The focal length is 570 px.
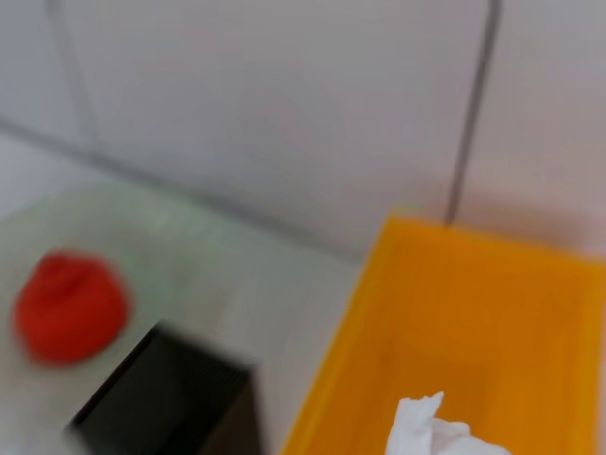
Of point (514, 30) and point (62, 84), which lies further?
point (62, 84)

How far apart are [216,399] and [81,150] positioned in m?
0.419

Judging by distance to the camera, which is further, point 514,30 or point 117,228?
point 117,228

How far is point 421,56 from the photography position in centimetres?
38.8

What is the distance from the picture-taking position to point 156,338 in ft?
1.130

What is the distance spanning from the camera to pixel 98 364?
45.8cm

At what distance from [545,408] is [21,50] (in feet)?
1.902

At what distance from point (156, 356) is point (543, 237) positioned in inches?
11.54

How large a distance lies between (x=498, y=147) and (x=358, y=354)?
177mm

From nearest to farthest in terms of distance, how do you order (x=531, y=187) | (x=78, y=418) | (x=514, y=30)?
1. (x=78, y=418)
2. (x=514, y=30)
3. (x=531, y=187)

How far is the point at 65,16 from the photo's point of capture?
52.5 cm

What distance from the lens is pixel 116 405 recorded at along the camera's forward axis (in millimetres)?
321

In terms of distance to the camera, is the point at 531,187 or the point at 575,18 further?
the point at 531,187

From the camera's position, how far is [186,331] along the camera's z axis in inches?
18.92

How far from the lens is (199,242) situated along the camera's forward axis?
1.807 ft

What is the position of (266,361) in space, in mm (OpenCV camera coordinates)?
(-34, 106, 457)

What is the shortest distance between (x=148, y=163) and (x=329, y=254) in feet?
0.701

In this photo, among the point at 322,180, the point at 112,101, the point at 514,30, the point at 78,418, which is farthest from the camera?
the point at 112,101

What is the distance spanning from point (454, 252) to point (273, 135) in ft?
0.585

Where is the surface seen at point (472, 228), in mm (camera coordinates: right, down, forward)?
(131, 0, 462)

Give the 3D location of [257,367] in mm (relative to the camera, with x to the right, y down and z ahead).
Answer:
(-41, 109, 454)

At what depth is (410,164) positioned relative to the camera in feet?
1.457

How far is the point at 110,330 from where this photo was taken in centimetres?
46.3
